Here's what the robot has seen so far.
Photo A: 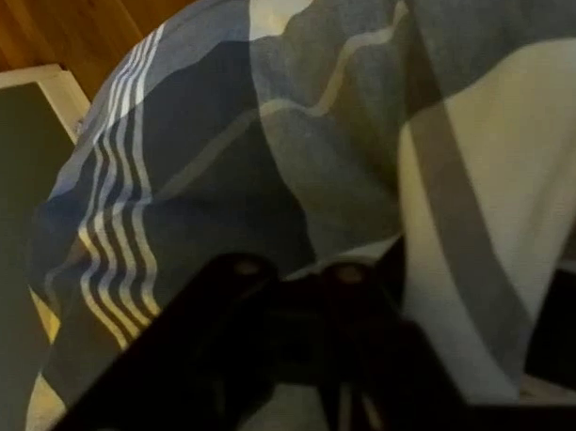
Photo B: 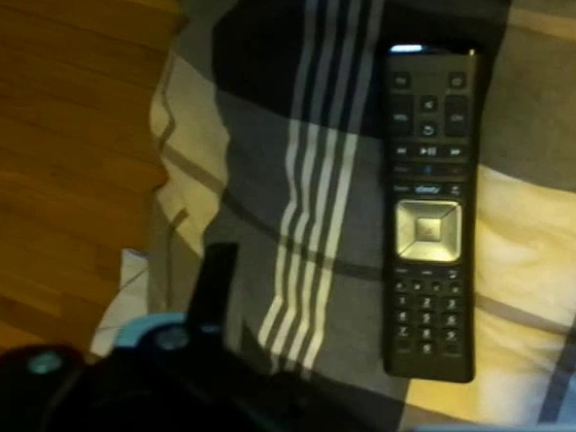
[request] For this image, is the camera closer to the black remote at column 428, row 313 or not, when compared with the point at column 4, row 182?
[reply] Yes
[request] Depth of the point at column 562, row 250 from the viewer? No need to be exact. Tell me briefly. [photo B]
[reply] That's 36 centimeters.
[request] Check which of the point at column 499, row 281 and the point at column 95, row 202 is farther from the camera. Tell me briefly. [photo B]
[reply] That's the point at column 95, row 202.
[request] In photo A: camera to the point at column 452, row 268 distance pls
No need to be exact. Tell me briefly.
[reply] 13 centimeters, roughly.
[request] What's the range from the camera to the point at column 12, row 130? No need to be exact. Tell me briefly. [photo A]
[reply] Approximately 169 centimeters.
